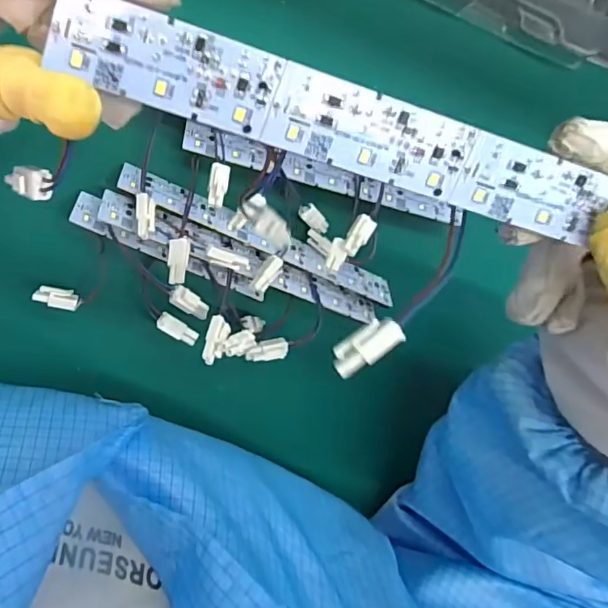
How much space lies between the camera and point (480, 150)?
172 millimetres

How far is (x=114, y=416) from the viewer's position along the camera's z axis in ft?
0.848

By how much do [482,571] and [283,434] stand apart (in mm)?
129

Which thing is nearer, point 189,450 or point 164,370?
point 189,450

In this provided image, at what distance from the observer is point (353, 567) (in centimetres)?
31.9

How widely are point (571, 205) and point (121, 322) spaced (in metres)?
0.255

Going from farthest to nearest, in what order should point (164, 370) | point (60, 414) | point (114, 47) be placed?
1. point (164, 370)
2. point (60, 414)
3. point (114, 47)

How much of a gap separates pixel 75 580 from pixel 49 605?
13 mm

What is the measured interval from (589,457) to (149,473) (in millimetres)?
188

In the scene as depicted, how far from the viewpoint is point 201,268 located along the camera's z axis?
315mm

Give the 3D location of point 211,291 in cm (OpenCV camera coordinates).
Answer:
(-5.9, -0.9, 31.5)

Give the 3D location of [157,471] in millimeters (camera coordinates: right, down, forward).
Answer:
(-69, 74, 242)

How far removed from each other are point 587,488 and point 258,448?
18.3cm

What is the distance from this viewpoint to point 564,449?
27.6cm

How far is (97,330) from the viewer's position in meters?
0.327

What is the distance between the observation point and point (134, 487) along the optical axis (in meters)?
0.242

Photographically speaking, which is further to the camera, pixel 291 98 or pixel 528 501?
pixel 528 501

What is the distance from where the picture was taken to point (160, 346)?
350mm

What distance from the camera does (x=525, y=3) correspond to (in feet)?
1.110

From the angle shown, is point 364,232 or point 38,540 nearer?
point 38,540

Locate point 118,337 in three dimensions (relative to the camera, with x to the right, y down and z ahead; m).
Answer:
(-0.125, 0.022, 0.336)

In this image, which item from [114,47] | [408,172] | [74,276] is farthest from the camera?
[74,276]

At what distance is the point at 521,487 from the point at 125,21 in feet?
0.933
